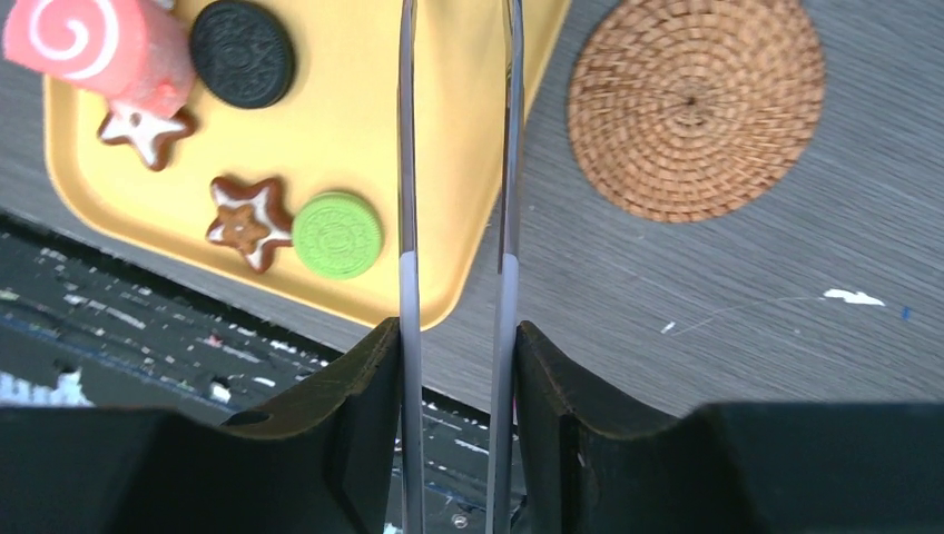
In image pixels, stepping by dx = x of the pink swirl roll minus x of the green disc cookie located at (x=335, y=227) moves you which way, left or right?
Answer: Left
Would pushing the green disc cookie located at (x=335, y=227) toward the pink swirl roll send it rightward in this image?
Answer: No
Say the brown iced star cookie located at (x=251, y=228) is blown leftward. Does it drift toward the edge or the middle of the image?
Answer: The edge
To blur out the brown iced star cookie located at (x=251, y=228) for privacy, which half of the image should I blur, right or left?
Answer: Left
